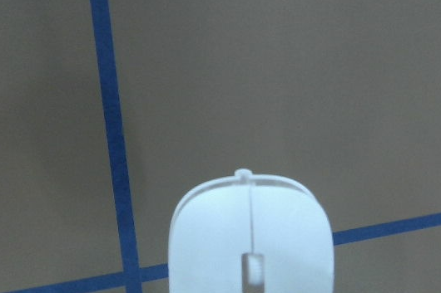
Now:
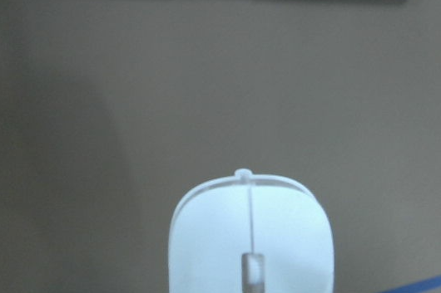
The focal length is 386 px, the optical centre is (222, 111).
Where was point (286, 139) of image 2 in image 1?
[411, 39]
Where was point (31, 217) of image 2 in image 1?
[173, 104]
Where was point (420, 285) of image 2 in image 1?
out of view
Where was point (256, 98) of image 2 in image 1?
out of view
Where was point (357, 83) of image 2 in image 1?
out of view
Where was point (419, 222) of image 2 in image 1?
out of view
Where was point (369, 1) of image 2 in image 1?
out of view
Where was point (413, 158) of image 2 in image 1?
out of view
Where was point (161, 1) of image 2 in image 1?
out of view
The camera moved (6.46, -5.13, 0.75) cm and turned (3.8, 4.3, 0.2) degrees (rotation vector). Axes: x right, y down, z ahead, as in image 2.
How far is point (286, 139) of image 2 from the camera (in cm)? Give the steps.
In image 1: (411, 39)
Lens distortion: small
Without the rotation = (411, 39) rotated by (-3.8, -4.3, -0.2) degrees = (374, 67)
Disparity in x = 374 − 286 = 88 px
Pixels from centre = 374 − 222 = 152 px
Depth = (focal length × move right − pixels from centre × move ahead) / disparity = (386 × 6.46 − 152 × 0.75) / 88 = (2493.56 − 114) / 88 = 2379.56 / 88 = 27.0 cm
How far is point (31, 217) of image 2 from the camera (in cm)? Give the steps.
In image 1: (173, 104)
Lens distortion: small
Without the rotation = (173, 104) rotated by (-3.8, -4.3, -0.2) degrees = (143, 130)
Disparity in x = 143 − 31 = 112 px
Pixels from centre = 143 − 222 = -79 px
Depth = (focal length × move right − pixels from centre × move ahead) / disparity = (386 × 6.46 − (-79) × 0.75) / 112 = (2493.56 − (-59.25)) / 112 = 2552.81 / 112 = 22.8 cm
